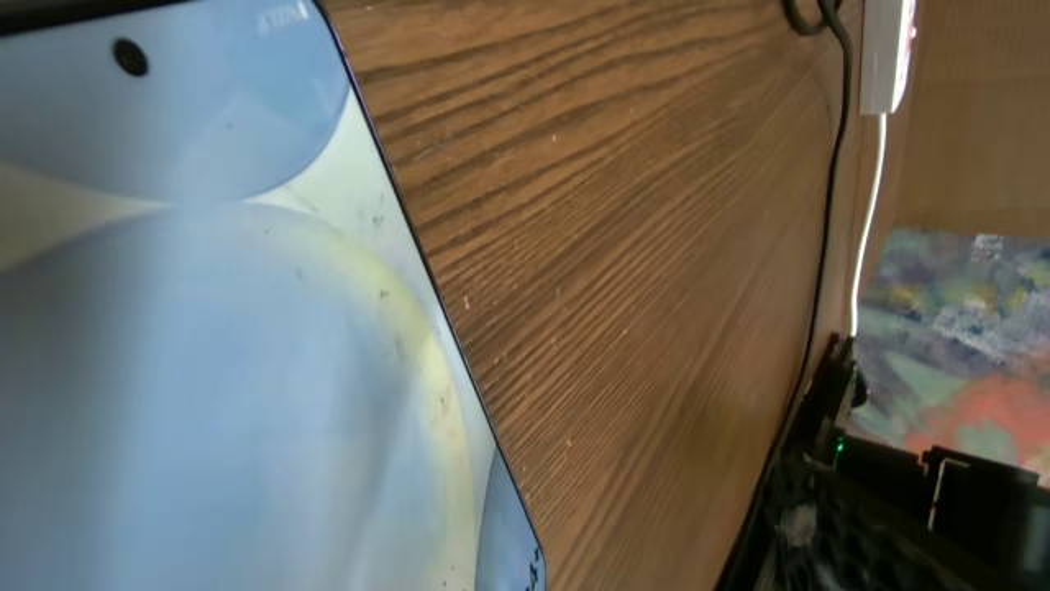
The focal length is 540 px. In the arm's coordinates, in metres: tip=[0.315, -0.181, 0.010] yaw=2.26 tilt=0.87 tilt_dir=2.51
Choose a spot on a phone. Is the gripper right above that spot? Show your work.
Phone: pixel (250, 448)
Going straight down, the gripper lands at: (434, 438)
Error right in the picture: about -0.036 m
Error up in the picture: about 0.016 m
Picture right, in the arm's axes = (cos(yaw), sin(yaw)) = (cos(2.26), sin(2.26)) = (-0.636, 0.772)
Picture up, in the arm's axes = (-sin(yaw), cos(yaw)) = (-0.772, -0.636)
Move = error right * picture right + error up * picture up = -0.036 * (-0.636, 0.772) + 0.016 * (-0.772, -0.636) = (0.011, -0.038) m
Target = tip + move = (0.315, -0.181) + (0.011, -0.038) = (0.326, -0.219) m
Distance to move = sqrt(0.011^2 + (-0.038)^2) = 0.040 m
Lined up (within 0.02 m)? 0.040 >= 0.02, so no
